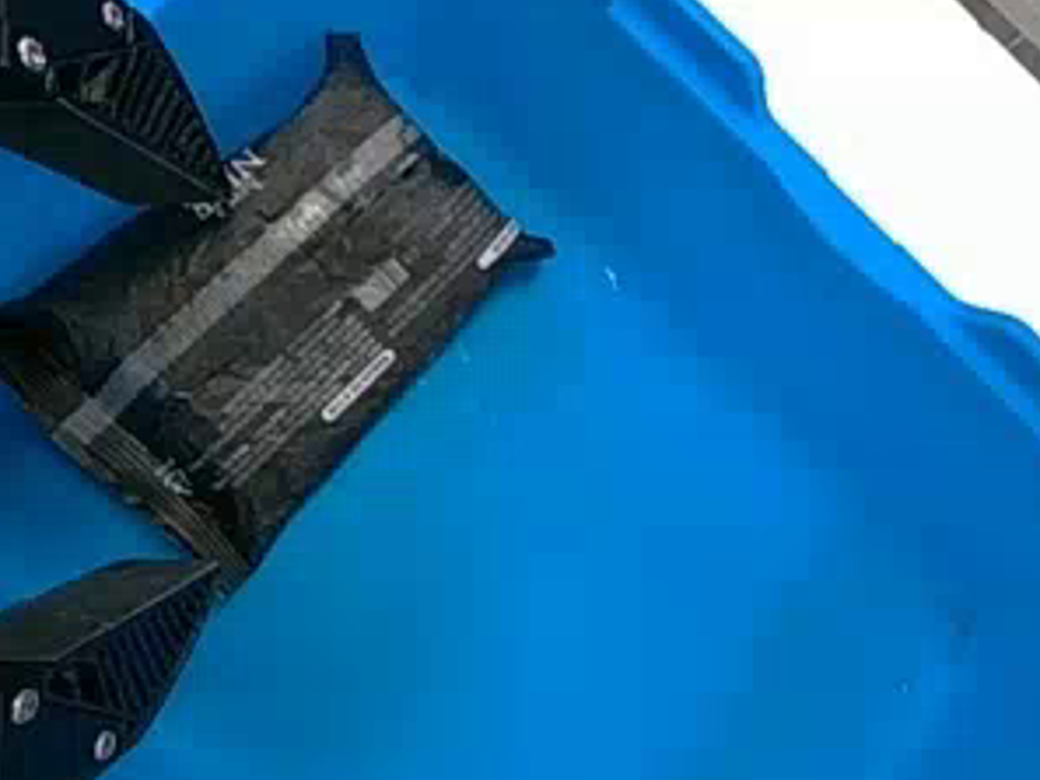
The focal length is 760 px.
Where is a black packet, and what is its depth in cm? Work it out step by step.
Pixel: (211, 355)
Edge pixels: (85, 465), (419, 131)
Size in the image = √((419 - 85)² + (465 - 131)²) = 472 px
True size ≈ 12.0 cm
Distance from the camera = focal length · true size / size in the image = 760 · 12.0 / 472 = 19.3 cm
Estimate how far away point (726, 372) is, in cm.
24.4
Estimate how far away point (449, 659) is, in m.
0.207
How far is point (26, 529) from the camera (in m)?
0.188
